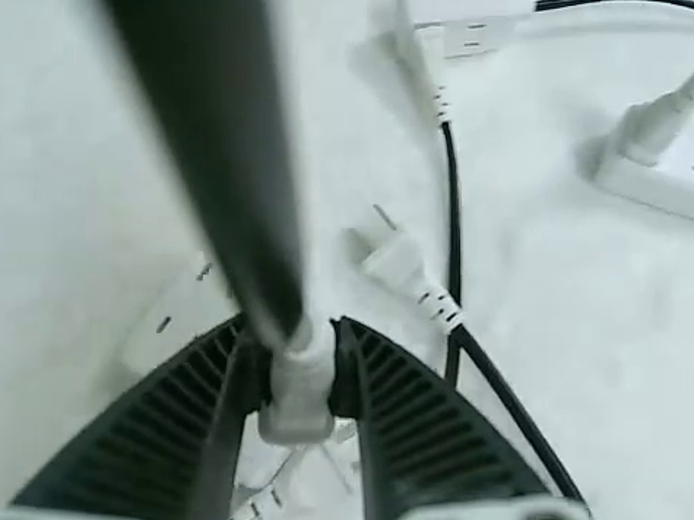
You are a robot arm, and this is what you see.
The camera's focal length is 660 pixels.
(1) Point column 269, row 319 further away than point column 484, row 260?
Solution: no
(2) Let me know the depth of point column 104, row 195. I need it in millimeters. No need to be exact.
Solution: roughly 254 millimeters
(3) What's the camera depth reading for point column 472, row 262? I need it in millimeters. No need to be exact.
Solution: roughly 242 millimeters
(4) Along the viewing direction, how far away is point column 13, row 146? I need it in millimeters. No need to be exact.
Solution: roughly 262 millimeters
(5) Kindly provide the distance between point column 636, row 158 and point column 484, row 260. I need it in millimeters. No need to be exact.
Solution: roughly 64 millimeters
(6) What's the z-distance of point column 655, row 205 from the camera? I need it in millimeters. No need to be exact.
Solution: roughly 247 millimeters
